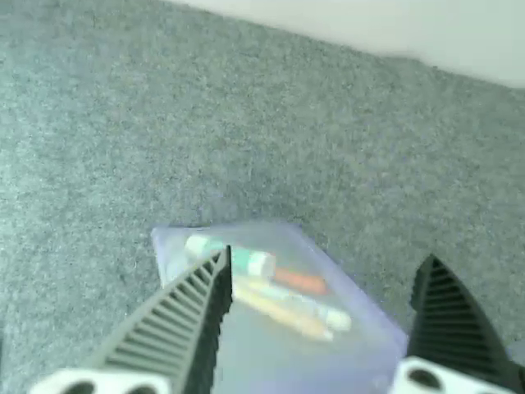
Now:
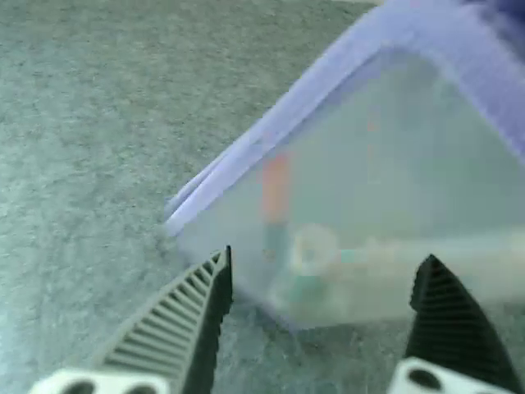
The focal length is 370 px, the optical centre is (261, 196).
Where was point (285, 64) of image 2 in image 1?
[259, 100]
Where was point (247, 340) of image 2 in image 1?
hidden
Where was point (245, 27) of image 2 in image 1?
[227, 55]
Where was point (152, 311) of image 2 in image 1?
on the gripper
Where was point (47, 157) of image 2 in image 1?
[21, 167]
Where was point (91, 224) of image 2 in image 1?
[58, 240]
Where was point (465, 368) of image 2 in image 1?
on the gripper
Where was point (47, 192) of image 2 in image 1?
[19, 203]
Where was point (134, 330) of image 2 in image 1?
on the gripper
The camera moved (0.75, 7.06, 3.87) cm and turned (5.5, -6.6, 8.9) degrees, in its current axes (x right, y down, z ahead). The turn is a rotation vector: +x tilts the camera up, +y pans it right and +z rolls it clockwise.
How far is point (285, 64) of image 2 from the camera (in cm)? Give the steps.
Match in image 1: (259, 100)
Lens distortion: small
Corrected for the turn = (259, 100) rotated by (-5.5, 6.6, -8.9) degrees = (289, 135)
Shift in y = 135 − 64 = 71 px
Pixels from centre = 135 − 196 = -61 px
Depth = (focal length × move down − pixels from centre × move ahead) ÷ shift = (370 × 7.06 − (-61) × 3.87) ÷ 71 = (2612.2 − (-236.07)) ÷ 71 = 2848.27 ÷ 71 = 40.1 cm
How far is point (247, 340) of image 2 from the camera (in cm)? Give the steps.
Match in image 1: hidden, so can't triangulate
Estimated depth ≈ 27.1 cm
